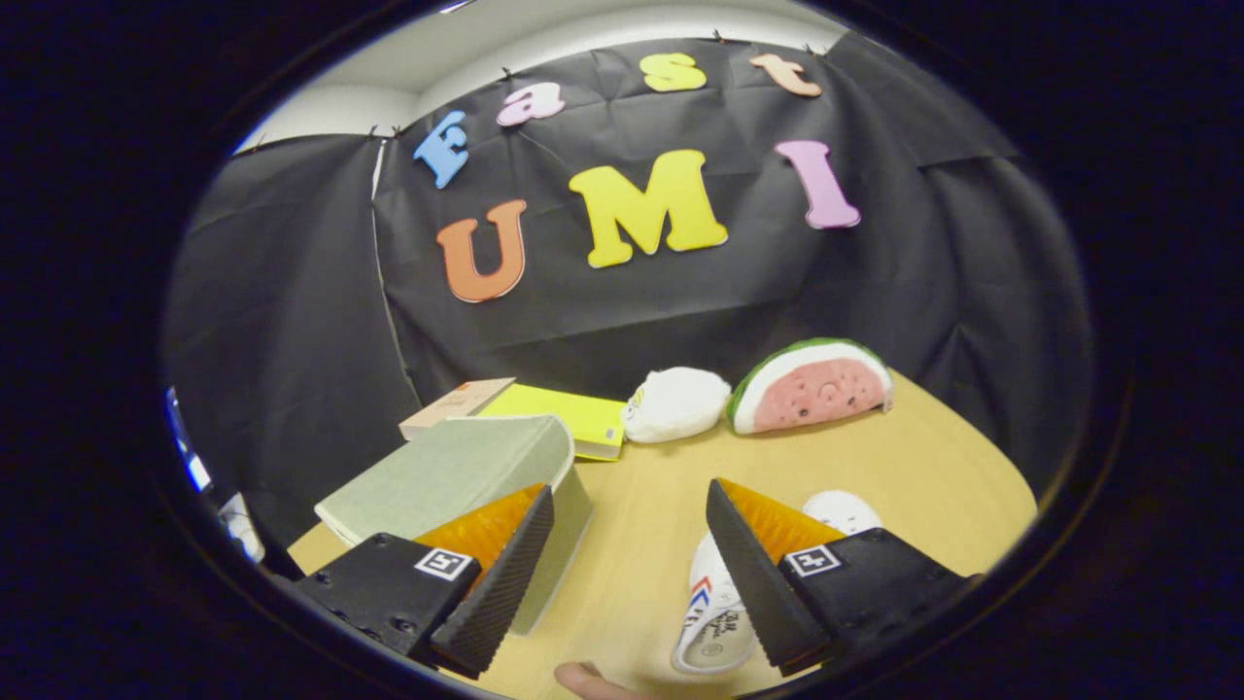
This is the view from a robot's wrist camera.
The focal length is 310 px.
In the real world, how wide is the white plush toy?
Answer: Roughly 7.2 inches
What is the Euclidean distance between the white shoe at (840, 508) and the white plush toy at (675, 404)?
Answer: Roughly 12.3 inches
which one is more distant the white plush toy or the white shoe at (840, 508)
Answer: The white plush toy
